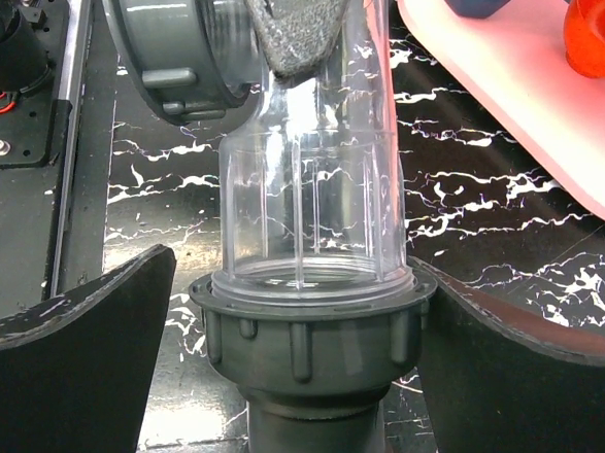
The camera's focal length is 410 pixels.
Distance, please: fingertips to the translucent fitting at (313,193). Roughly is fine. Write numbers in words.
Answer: six centimetres
